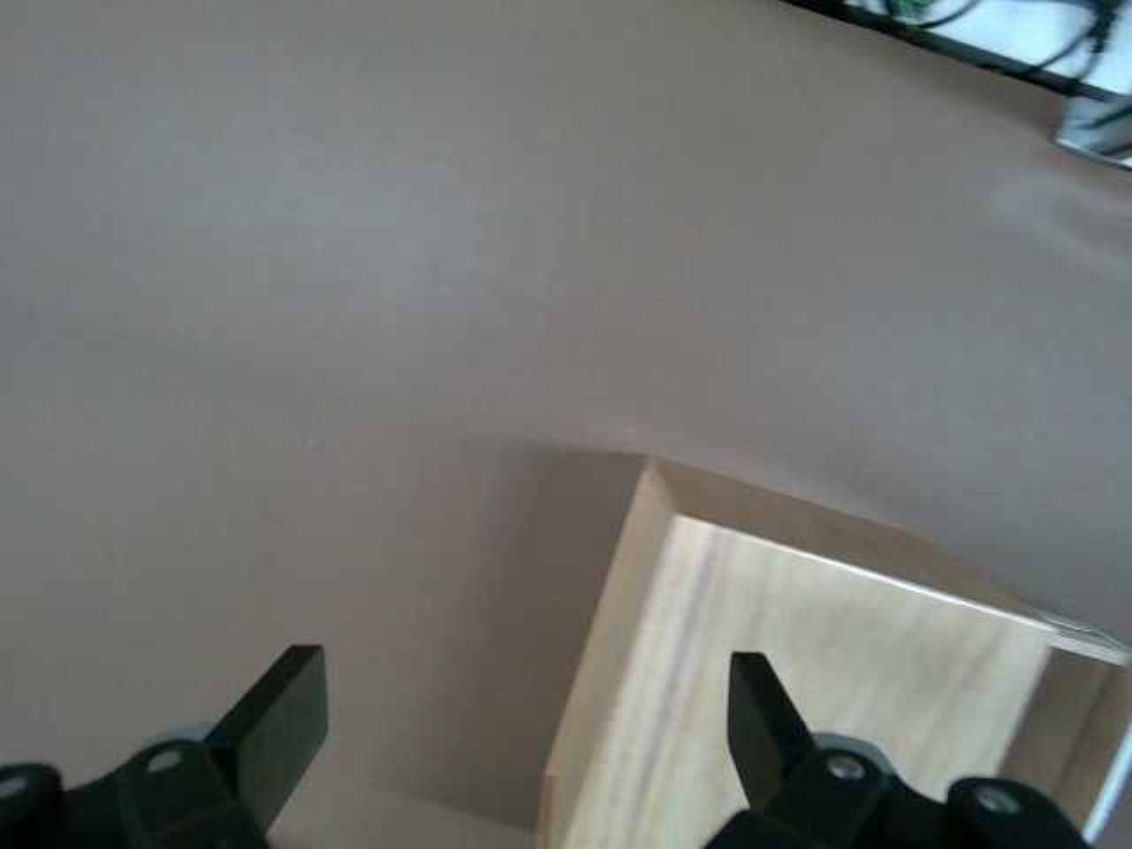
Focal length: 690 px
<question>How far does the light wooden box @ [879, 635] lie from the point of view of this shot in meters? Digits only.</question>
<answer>0.44</answer>
